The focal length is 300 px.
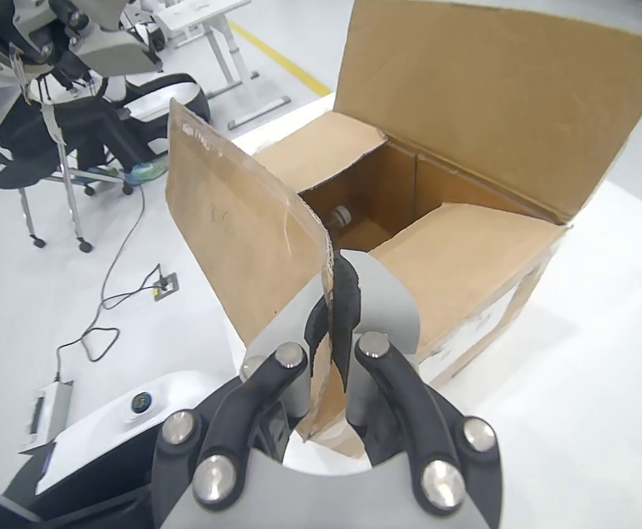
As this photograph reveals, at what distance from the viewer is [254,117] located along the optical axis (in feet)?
7.044

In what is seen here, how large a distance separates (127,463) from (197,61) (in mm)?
3573

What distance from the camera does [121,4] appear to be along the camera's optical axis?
0.207 m

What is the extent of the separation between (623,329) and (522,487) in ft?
0.670

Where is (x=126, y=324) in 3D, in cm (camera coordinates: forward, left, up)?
(129.7, 85.2, -26.7)

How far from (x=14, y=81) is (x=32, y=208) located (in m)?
2.651

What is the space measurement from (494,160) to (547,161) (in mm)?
43

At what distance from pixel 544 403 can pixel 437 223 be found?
0.215 metres

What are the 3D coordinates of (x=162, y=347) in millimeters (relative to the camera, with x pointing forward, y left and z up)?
(1182, 636, -336)

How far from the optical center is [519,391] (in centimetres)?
29.0

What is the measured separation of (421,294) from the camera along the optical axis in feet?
0.697

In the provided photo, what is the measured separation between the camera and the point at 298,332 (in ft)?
0.320

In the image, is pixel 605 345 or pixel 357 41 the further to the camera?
pixel 357 41

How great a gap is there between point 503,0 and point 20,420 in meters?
4.184

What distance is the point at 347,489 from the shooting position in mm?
54

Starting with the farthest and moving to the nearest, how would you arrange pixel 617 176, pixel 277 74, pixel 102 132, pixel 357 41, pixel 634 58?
pixel 277 74 → pixel 102 132 → pixel 617 176 → pixel 357 41 → pixel 634 58

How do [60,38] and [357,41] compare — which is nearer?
[60,38]

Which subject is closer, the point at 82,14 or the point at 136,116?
the point at 82,14

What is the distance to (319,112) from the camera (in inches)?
28.86

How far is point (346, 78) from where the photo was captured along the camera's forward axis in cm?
37.5

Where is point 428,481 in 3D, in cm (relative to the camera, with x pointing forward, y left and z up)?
(5.4, -2.0, -4.2)

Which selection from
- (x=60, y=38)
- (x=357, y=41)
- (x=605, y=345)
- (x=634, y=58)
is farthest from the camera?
(x=357, y=41)

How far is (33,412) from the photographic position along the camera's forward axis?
1055 millimetres
